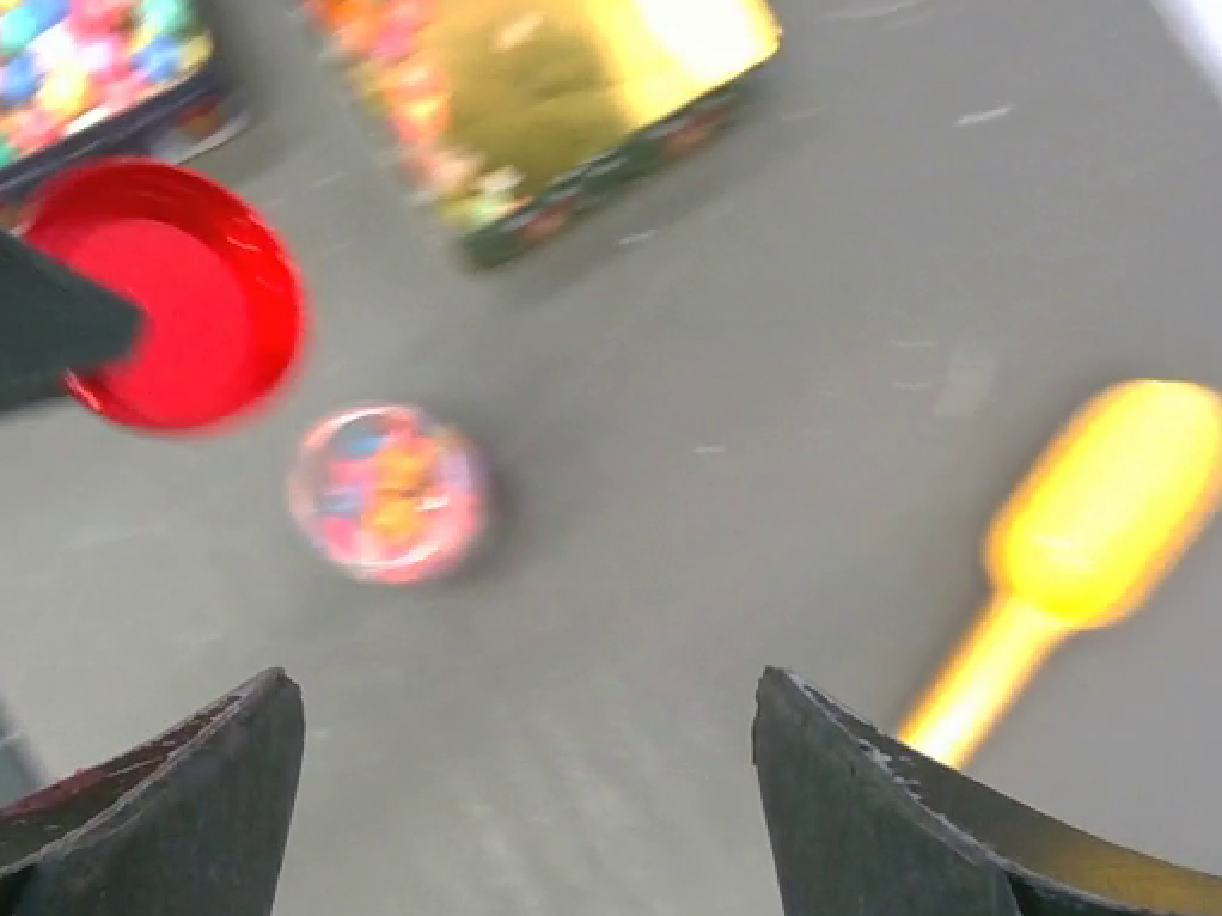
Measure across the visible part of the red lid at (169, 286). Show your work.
True size ≈ 6.2 cm
Edge pixels: (136, 160), (207, 425)
Apparent size = √((207 - 136)² + (425 - 160)²) = 274 px
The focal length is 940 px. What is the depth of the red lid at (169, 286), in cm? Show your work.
Distance = focal length × true size / apparent size = 940 × 6.2 / 274 = 21.3 cm
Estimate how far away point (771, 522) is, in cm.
46.9
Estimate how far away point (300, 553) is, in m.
0.47
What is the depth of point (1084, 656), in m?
0.46
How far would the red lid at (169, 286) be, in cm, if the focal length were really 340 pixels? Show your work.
Distance = focal length × true size / apparent size = 340 × 6.2 / 274 = 7.7 cm
